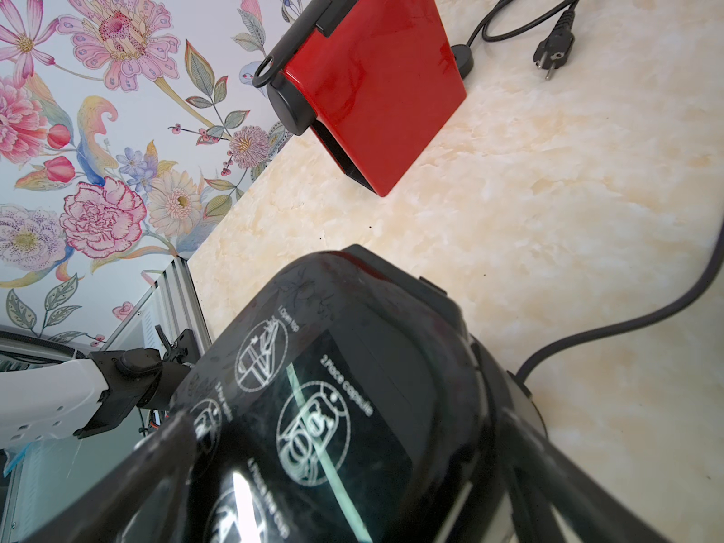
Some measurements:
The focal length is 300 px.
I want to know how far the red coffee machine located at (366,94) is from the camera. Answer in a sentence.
Seen from the camera, the red coffee machine located at (366,94) lies at a depth of 345 mm.
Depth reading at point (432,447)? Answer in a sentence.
Relative to the camera, point (432,447) sits at a depth of 73 mm.
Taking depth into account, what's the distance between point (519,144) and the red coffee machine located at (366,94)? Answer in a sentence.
Between point (519,144) and the red coffee machine located at (366,94), the distance is 185 mm.
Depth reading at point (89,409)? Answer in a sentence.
The picture puts point (89,409) at a depth of 330 mm.
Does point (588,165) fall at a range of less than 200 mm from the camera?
No
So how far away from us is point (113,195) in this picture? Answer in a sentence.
The distance from the camera to point (113,195) comes out to 553 mm.
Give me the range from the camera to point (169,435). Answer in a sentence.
The distance from the camera to point (169,435) comes out to 80 mm.
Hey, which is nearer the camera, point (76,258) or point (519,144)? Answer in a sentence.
Weighing point (76,258) against point (519,144) for camera distance, the nearer is point (519,144).
